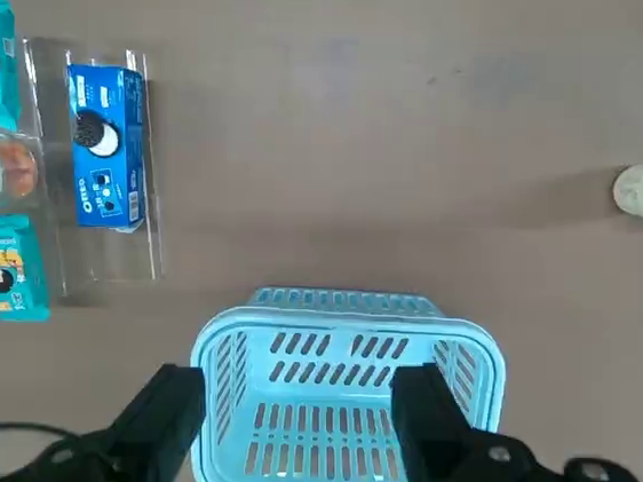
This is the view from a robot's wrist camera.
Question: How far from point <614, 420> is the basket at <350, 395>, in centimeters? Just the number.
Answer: 40.7

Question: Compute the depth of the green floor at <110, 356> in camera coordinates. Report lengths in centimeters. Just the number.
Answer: Not visible.

